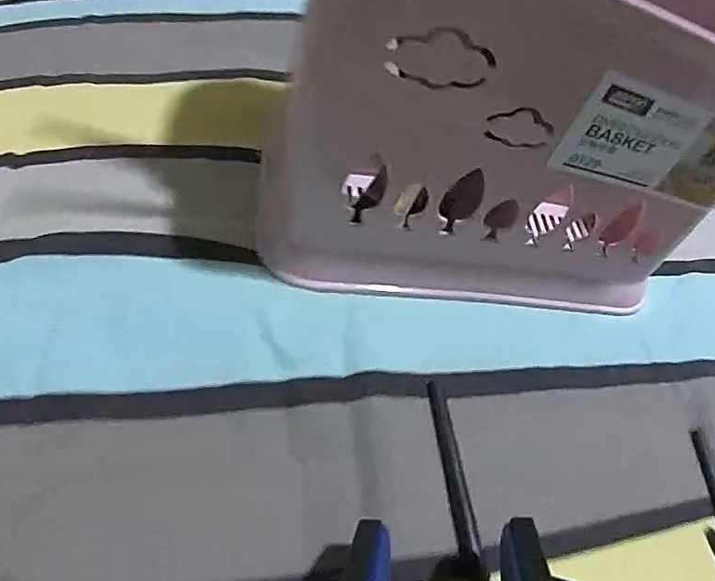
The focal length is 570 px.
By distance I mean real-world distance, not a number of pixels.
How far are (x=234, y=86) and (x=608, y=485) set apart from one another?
20.7cm

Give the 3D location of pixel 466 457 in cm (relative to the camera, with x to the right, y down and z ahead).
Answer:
(2.9, 4.5, 14.6)

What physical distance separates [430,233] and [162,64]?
6.01 inches

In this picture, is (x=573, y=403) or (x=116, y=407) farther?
(x=573, y=403)

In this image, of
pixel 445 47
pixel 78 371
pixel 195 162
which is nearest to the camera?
pixel 445 47

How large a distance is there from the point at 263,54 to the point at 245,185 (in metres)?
0.092

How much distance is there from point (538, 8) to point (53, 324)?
14.4 cm

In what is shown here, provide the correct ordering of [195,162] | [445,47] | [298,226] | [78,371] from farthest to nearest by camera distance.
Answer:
[195,162], [298,226], [78,371], [445,47]

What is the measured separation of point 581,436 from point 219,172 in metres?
0.148

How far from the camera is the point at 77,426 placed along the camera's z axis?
0.130 m

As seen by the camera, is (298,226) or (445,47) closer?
(445,47)

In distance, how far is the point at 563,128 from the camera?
0.135 metres

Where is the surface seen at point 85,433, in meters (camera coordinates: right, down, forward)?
(-0.070, 0.033, 0.130)

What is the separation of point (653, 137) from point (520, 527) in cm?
10.6

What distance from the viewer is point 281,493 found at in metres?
0.131

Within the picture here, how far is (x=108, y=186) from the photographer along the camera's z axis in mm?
181

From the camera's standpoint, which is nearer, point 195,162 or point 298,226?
point 298,226

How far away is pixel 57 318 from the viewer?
0.483 ft

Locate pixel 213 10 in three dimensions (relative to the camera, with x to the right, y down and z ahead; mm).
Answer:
(-78, -148, 269)

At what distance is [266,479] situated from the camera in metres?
0.133

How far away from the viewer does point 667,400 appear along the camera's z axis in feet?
0.568

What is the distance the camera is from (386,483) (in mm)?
138

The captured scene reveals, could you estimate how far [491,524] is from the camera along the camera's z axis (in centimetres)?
13.6
